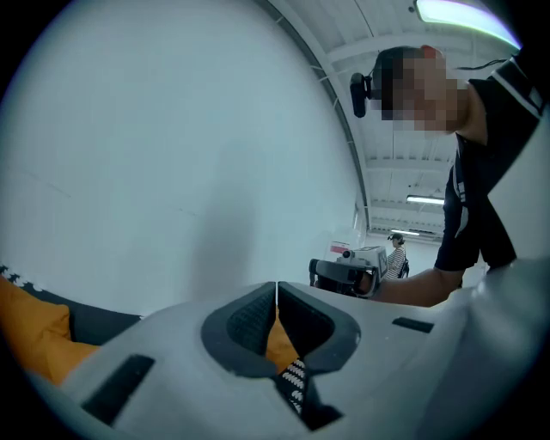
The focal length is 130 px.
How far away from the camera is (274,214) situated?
60.9 centimetres

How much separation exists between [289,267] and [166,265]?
622mm

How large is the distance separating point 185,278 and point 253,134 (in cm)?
58.1

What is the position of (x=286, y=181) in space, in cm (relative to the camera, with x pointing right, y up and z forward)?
(6.2, 20.4, 65.1)

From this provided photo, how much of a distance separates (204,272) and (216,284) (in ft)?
0.23

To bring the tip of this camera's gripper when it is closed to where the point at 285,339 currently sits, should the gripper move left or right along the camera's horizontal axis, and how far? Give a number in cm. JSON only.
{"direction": "right", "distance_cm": 4.1}

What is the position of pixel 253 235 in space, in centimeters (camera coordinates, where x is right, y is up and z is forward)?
(-8.6, -6.0, 53.3)

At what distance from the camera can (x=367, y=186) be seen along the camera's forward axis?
2322mm

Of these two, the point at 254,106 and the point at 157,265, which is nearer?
the point at 157,265

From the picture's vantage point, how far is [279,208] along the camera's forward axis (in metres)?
0.63

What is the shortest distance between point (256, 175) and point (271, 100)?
0.42 metres

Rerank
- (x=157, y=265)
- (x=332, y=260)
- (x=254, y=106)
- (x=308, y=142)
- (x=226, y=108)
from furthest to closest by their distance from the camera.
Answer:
(x=332, y=260) > (x=308, y=142) > (x=254, y=106) > (x=226, y=108) > (x=157, y=265)

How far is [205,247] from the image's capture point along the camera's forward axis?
1.275ft

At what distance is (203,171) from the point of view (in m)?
0.36

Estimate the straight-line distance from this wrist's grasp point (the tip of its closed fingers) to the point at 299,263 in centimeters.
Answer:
77.6

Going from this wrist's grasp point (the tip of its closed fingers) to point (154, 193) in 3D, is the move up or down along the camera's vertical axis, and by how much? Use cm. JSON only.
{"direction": "up", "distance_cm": 12.5}

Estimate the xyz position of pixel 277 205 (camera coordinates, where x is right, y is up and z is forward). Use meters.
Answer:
(0.012, 0.075, 0.616)

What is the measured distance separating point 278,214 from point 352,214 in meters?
1.88

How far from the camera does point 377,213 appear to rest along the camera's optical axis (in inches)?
139.61

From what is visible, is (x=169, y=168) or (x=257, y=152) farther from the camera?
(x=257, y=152)

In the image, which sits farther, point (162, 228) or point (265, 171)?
point (265, 171)

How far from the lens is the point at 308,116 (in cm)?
76.5

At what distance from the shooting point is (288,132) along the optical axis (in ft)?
2.04

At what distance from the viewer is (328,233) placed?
1184mm

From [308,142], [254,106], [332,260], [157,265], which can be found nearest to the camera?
[157,265]

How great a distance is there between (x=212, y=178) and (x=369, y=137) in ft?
7.12

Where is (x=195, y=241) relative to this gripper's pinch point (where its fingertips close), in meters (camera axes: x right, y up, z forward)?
(-0.251, -0.007, 0.252)
